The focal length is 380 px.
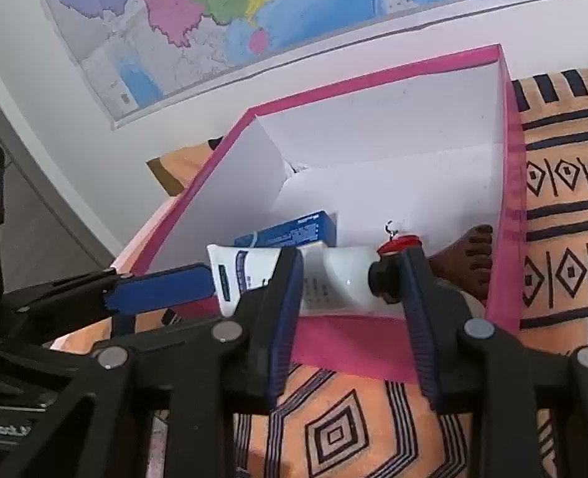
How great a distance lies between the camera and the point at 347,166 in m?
0.435

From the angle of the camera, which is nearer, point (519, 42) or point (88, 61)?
point (519, 42)

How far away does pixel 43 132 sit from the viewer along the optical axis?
3.701 feet

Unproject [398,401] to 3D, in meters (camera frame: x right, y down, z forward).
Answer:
(0.065, 0.112, 0.236)

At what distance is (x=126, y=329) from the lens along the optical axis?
0.453m

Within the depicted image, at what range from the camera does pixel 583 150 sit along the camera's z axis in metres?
0.264

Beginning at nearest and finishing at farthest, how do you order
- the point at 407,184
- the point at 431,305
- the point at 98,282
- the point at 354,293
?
the point at 431,305, the point at 354,293, the point at 98,282, the point at 407,184

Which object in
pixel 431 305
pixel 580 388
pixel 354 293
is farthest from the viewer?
pixel 354 293

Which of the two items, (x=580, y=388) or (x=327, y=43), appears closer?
(x=580, y=388)

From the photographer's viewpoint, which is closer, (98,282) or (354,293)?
(354,293)

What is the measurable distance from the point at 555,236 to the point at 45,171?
5.178ft

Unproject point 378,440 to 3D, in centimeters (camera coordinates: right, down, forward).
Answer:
(4.9, 13.5, 22.4)

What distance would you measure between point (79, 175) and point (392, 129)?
1.194m

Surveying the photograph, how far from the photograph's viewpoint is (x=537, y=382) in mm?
63

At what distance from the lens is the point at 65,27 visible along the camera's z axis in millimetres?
601

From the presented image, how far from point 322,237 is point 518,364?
0.919 ft

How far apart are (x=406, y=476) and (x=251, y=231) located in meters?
0.310

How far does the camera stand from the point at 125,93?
0.657 metres

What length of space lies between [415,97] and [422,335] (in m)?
0.295

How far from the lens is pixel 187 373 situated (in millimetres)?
73

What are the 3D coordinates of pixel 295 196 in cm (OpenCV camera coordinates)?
(0.2, -5.0, 45.2)

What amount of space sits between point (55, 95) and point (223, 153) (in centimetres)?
78.8

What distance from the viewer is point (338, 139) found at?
41.0 cm
